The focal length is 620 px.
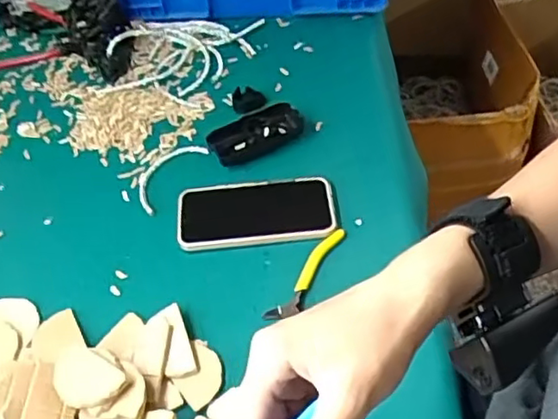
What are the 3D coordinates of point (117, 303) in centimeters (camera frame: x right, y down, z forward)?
(-15.8, 9.1, 60.5)

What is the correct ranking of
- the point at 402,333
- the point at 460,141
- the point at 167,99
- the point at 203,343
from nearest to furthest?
the point at 402,333, the point at 203,343, the point at 167,99, the point at 460,141

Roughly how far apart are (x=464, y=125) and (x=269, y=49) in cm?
45.3

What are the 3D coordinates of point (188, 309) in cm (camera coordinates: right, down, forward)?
(-8.7, 9.7, 59.3)

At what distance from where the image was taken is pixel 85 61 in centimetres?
83.2

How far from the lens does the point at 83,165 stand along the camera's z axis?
72.4cm

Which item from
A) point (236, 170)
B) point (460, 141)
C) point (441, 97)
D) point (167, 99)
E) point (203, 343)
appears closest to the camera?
point (203, 343)

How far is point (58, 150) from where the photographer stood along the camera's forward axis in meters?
0.74

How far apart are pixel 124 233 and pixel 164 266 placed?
0.07m

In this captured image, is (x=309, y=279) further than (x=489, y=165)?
No

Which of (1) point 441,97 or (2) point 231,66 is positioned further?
(1) point 441,97

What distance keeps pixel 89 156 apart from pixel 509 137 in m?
0.79

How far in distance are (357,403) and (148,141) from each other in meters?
0.54

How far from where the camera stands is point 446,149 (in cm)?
113.6

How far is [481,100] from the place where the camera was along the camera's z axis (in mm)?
1507

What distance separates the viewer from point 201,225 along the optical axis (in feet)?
2.09

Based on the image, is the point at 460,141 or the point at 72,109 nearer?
the point at 72,109

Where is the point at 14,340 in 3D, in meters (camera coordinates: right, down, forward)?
(-0.243, 0.120, 0.570)

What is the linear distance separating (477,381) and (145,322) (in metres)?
0.34

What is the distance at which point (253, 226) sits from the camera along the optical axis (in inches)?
25.70

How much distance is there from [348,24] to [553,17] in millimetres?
863

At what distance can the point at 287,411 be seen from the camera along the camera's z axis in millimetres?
310

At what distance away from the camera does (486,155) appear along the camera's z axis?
1.17 metres
